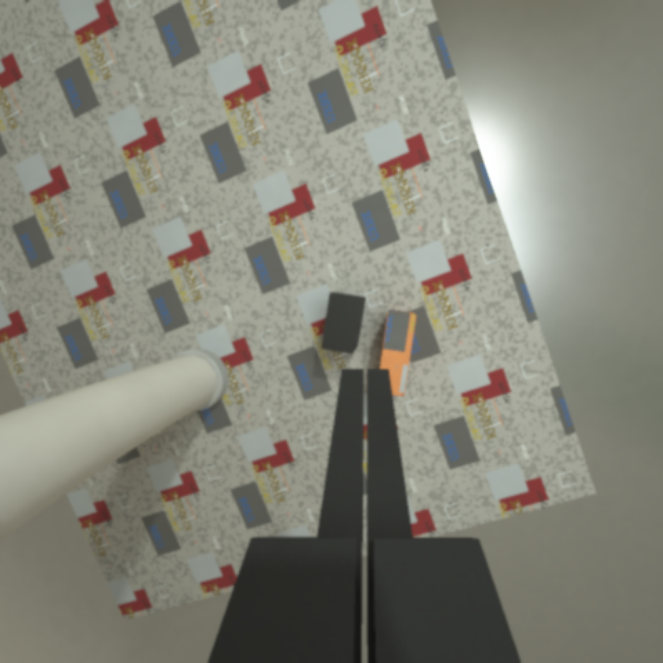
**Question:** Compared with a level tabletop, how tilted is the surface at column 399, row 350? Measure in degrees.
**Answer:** 0

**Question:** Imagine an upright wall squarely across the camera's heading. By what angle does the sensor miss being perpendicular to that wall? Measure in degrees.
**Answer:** 13

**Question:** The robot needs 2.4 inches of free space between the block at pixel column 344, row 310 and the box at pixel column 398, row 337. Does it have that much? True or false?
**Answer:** false

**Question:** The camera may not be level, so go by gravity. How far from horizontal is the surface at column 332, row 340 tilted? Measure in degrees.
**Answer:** 0

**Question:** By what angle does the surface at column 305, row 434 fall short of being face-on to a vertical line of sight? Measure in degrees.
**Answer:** 0

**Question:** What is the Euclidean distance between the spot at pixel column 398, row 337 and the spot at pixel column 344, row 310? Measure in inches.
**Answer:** 2.9

